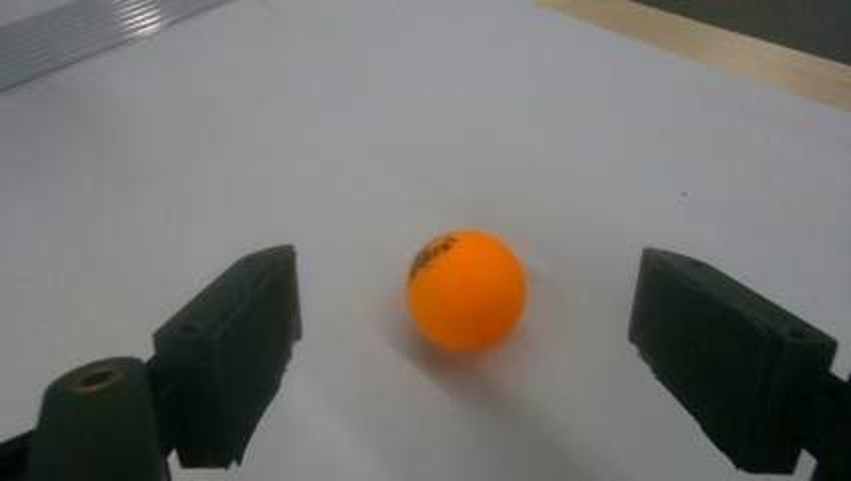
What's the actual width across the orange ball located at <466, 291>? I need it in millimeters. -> 40 mm
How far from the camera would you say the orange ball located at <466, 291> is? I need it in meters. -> 0.134 m
